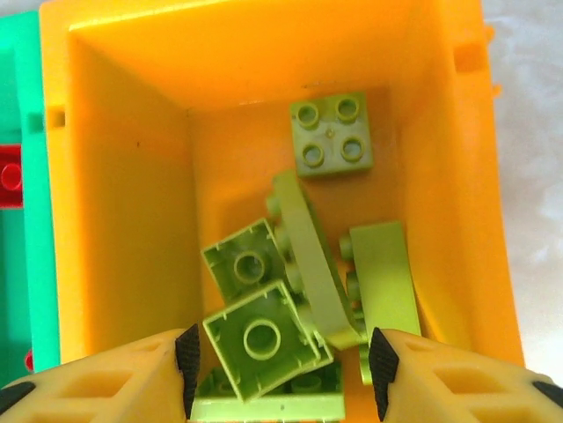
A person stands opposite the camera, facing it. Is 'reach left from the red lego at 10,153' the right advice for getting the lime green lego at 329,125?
yes

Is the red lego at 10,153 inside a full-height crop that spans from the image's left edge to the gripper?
yes

